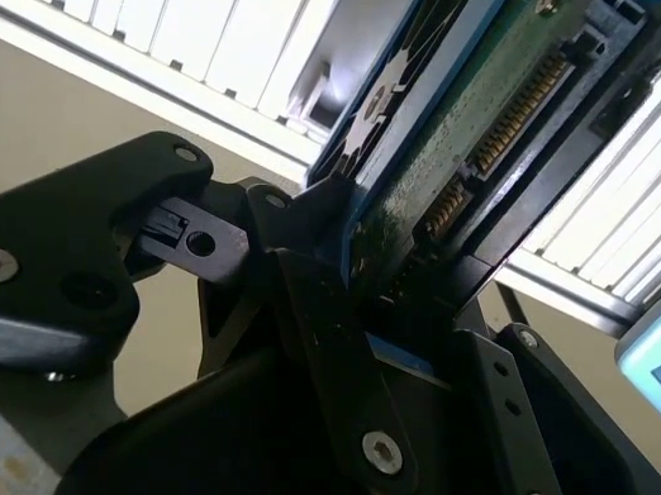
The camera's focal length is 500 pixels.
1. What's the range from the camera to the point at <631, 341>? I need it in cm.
Somewhere near 42.1 centimeters.
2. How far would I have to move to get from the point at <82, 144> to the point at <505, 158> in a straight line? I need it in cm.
That's roughly 132.5 centimeters.
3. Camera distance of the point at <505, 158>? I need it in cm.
That's 9.7 centimeters.
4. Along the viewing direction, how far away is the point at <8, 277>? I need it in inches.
2.6 inches.
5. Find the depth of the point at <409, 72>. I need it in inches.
Depth: 5.8 inches.
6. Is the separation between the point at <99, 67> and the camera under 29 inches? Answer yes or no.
yes
